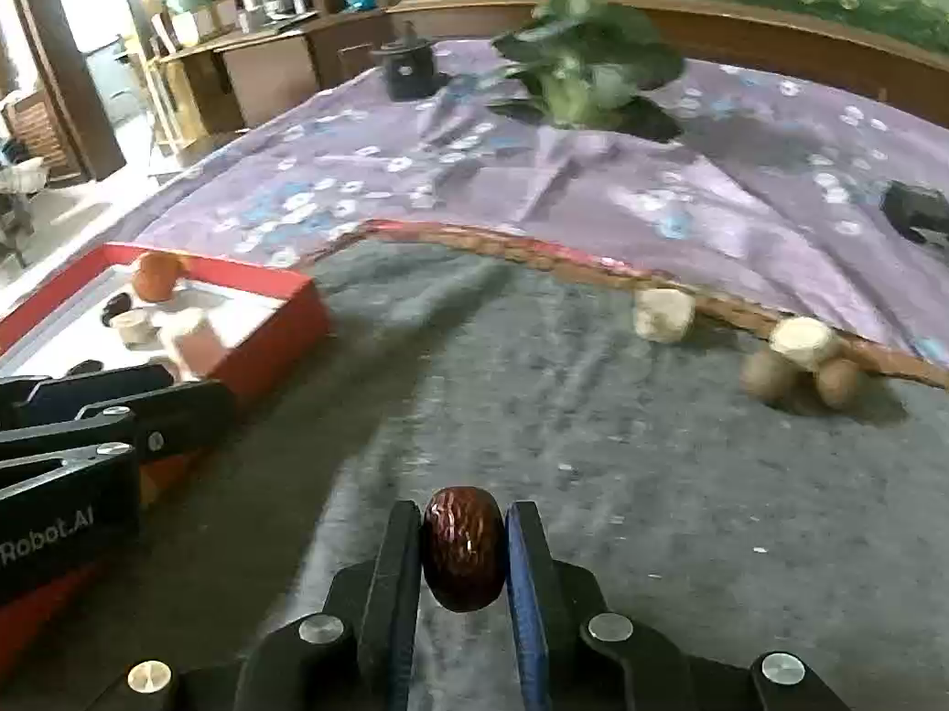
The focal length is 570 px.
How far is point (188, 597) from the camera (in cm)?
18.6
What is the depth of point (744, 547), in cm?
17.1
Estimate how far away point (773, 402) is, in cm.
20.9
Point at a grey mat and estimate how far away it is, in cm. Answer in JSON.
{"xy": [676, 506], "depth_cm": 18.8}
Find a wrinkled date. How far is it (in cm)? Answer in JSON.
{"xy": [463, 561], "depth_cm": 10.7}
